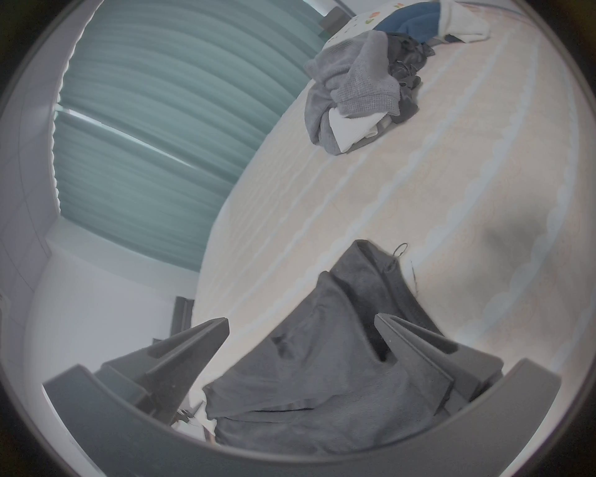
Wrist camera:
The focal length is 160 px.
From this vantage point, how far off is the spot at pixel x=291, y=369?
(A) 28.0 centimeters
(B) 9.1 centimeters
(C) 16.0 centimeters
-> (C) 16.0 centimeters
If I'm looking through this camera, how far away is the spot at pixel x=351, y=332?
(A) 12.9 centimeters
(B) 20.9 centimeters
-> (A) 12.9 centimeters
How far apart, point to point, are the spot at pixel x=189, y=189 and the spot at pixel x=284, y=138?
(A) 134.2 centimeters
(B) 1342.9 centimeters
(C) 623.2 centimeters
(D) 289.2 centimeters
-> (A) 134.2 centimeters
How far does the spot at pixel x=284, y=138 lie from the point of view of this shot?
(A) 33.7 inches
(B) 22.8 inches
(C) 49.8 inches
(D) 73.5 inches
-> (B) 22.8 inches
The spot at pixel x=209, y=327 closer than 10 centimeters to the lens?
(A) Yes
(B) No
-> (A) Yes
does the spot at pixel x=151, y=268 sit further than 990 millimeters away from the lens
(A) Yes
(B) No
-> (A) Yes
